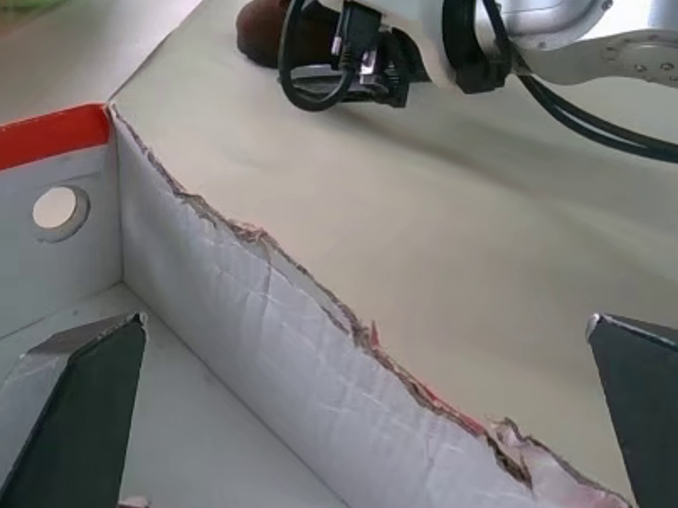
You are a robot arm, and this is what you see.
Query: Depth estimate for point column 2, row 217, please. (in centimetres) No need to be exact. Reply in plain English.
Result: From the lens, point column 2, row 217 is about 19 centimetres away.
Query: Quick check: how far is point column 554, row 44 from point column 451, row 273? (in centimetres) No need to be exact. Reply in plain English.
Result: Taking depth into account, point column 554, row 44 and point column 451, row 273 are 12 centimetres apart.
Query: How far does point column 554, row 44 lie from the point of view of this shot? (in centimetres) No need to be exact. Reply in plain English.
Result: Point column 554, row 44 appears at a camera distance of 32 centimetres.
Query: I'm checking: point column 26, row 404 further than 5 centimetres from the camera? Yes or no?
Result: Yes.
